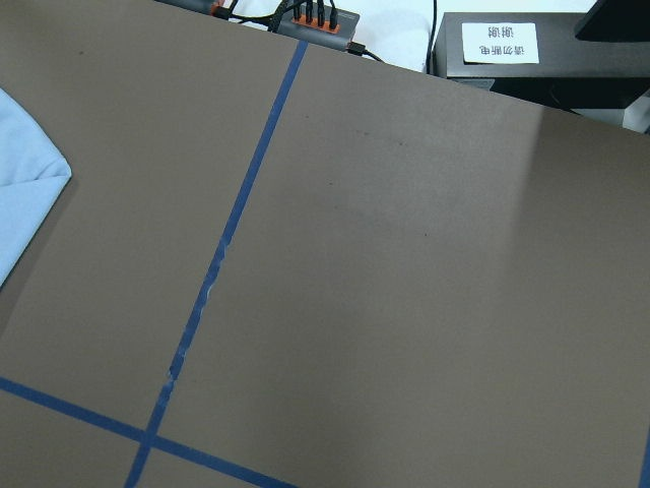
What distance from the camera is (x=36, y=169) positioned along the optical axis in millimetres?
455

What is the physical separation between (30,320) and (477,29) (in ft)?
1.767

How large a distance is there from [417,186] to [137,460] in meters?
0.345

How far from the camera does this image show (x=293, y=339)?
41.5cm

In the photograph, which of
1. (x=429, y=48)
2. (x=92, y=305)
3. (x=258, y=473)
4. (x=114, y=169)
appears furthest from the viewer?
(x=429, y=48)

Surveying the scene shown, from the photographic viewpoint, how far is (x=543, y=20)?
1.696 ft

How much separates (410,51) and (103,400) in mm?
512

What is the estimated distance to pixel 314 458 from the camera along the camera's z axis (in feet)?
1.291

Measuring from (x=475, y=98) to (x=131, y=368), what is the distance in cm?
40.9

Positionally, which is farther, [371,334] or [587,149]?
[587,149]

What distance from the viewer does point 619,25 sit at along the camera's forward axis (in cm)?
43.9

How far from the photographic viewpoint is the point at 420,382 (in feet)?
1.327

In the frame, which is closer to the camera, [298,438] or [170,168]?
[298,438]

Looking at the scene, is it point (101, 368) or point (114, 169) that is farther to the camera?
point (114, 169)

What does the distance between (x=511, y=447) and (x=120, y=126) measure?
46.5 cm

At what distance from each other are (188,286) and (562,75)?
1.454 feet

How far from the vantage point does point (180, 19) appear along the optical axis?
49.0 centimetres

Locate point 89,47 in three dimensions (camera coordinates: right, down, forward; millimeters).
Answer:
(-245, -203, 486)

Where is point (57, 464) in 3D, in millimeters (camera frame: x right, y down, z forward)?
(-229, 189, 398)

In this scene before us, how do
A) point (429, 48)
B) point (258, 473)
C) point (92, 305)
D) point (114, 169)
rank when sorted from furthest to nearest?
point (429, 48), point (114, 169), point (92, 305), point (258, 473)

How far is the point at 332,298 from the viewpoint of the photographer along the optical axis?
423mm

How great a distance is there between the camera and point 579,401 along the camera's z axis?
1.304 feet

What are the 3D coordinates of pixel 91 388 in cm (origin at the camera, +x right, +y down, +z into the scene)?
(-20.5, 12.8, 41.1)
